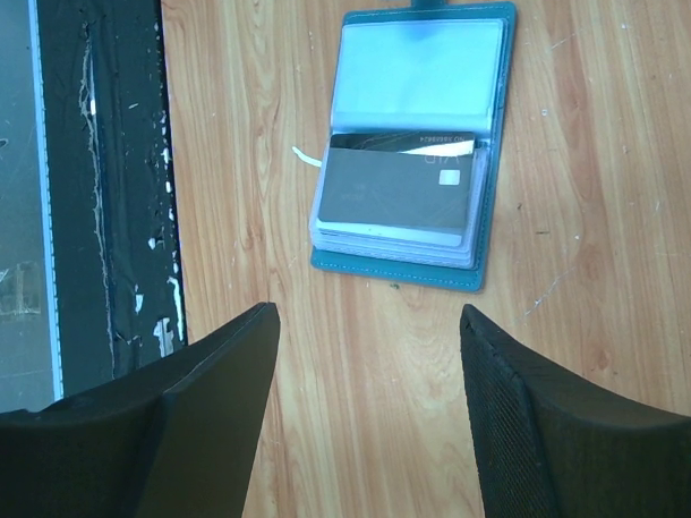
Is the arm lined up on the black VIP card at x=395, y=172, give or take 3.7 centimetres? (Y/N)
N
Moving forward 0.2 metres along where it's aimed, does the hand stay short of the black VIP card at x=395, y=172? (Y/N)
N
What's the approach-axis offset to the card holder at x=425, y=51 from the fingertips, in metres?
0.181
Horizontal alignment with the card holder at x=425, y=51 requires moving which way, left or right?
right
